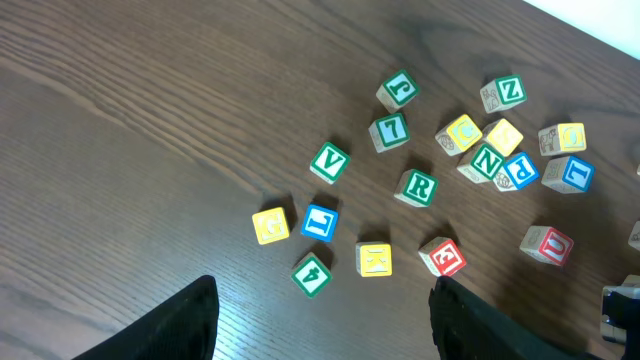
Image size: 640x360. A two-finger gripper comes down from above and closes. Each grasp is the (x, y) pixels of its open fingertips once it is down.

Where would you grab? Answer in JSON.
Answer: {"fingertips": [[345, 257], [394, 255]]}

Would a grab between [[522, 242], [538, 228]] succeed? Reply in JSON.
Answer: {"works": false, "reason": "too_narrow"}

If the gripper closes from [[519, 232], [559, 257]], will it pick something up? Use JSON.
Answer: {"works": true}

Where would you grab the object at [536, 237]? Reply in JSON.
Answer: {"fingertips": [[535, 211], [546, 276]]}

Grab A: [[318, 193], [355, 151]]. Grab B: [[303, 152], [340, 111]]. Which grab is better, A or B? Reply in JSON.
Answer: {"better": "A", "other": "slips"}

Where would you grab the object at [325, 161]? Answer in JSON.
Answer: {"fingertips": [[308, 151], [348, 180]]}

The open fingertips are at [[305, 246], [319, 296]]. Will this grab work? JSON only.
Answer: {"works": true}

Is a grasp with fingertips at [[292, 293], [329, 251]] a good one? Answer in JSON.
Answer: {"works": true}

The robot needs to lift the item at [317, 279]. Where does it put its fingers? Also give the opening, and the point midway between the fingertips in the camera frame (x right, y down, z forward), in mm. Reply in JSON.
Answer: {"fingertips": [[292, 290], [329, 254]], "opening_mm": 52, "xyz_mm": [-12, 94, 334]}

